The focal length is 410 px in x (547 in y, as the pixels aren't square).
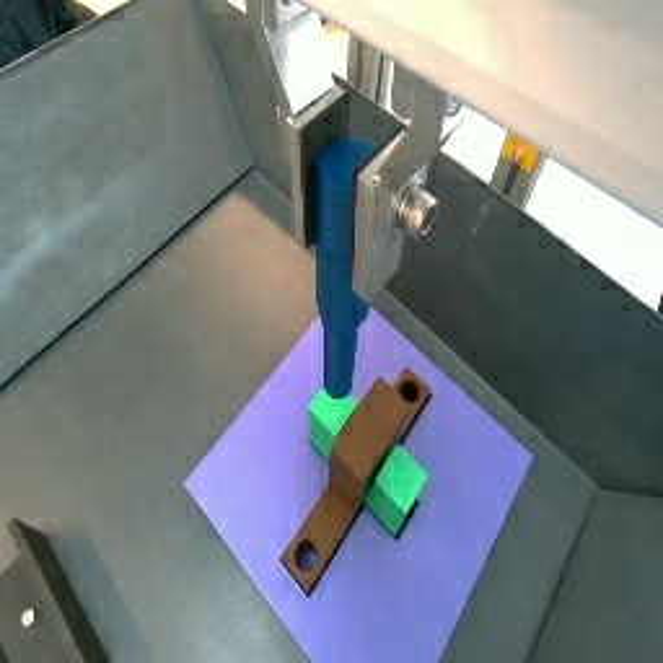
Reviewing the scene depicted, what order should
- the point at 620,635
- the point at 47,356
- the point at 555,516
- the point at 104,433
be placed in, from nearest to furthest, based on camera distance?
the point at 620,635, the point at 555,516, the point at 104,433, the point at 47,356

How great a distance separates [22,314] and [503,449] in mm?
532

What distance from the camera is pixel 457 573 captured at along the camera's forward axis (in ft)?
1.102

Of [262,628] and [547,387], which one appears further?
[547,387]

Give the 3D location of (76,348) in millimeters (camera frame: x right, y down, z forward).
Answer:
(-296, 15, 479)

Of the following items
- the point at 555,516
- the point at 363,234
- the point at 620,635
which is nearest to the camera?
the point at 363,234

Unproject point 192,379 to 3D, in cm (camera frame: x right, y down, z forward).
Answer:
(-15.1, 4.2, 46.6)

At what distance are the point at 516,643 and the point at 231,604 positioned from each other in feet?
0.859

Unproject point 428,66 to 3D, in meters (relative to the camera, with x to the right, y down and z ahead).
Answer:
(0.019, -0.036, 0.073)

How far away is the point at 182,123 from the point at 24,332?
27.9 centimetres

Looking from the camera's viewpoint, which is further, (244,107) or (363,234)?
(244,107)

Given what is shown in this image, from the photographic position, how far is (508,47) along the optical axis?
6.2cm

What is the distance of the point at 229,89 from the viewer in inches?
22.99

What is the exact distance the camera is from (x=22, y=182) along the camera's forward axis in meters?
0.456

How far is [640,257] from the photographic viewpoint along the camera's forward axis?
536mm

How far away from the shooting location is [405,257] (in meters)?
0.486

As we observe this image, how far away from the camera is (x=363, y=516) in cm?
35.4

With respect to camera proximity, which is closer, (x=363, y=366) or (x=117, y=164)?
(x=363, y=366)

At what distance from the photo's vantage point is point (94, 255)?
19.56 inches

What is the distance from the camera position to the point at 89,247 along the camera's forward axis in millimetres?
493

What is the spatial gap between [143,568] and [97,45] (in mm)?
463

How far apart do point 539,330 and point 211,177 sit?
1.461ft

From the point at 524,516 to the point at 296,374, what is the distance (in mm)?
257
